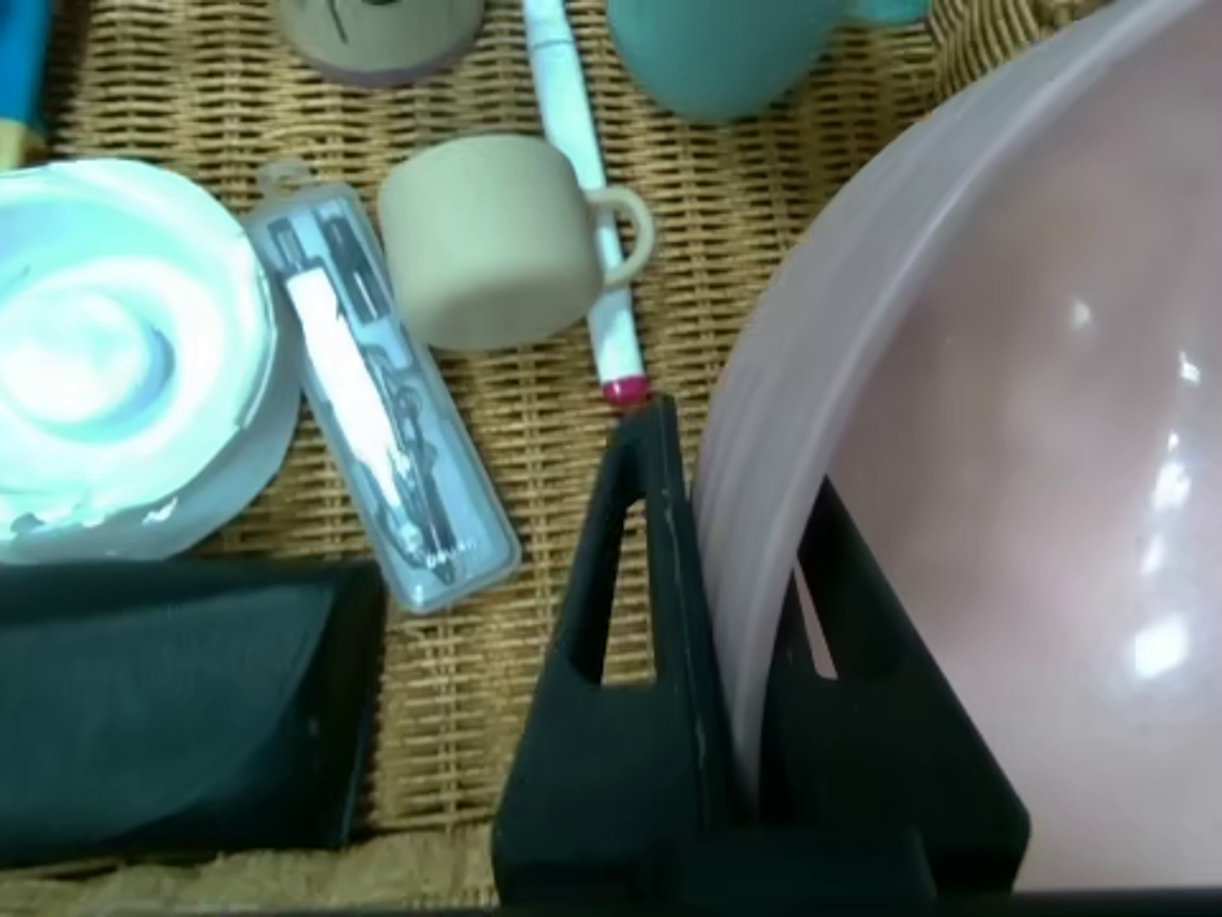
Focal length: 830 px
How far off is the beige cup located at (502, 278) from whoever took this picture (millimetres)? 210 millimetres
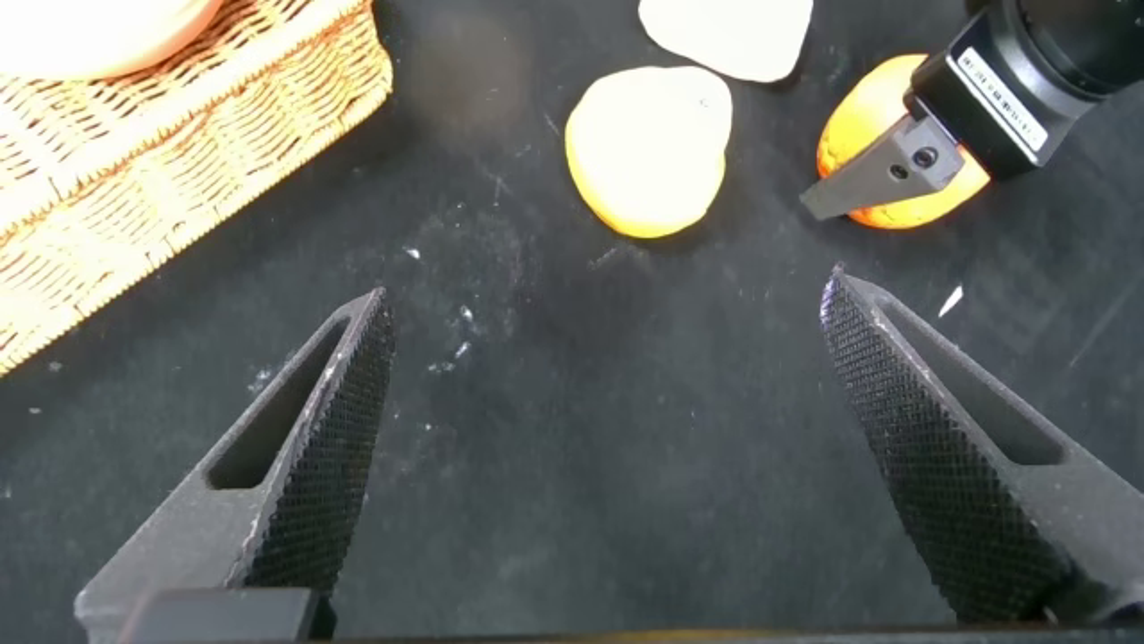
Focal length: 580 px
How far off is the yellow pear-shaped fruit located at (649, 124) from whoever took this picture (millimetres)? 244 millimetres
